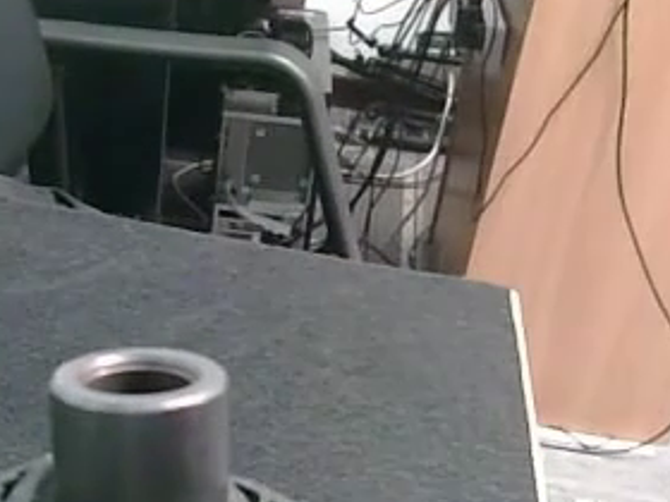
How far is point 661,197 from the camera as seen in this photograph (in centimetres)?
132.5

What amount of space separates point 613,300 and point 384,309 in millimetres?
1000

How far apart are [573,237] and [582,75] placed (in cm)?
20.6

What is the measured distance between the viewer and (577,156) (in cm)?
130.1

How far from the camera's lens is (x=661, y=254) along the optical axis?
1.364 metres

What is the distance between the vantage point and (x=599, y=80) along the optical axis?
1.252m

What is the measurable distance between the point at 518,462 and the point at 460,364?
5.4cm

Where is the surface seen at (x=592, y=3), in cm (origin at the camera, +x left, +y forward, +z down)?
(-26.2, 120.7, -25.6)

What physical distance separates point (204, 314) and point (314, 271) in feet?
0.204

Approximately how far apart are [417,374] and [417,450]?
0.046 m

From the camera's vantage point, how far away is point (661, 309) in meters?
1.407

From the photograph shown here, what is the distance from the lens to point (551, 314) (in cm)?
141.6

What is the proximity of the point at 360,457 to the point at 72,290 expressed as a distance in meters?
0.139

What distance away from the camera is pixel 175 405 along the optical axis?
0.109 meters

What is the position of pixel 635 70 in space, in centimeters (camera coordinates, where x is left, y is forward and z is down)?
(-31.6, 124.3, -19.1)

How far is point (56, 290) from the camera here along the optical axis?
0.427m

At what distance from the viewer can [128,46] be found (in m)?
0.991

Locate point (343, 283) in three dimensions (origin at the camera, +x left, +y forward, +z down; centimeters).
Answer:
(-0.4, 46.7, 1.4)
